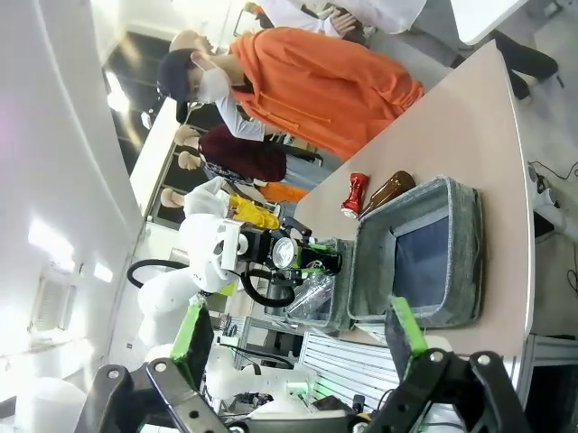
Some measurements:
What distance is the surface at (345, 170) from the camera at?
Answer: 1.12 metres.
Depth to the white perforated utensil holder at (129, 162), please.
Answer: Not in this picture.
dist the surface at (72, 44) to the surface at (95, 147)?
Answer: 1.40 metres.
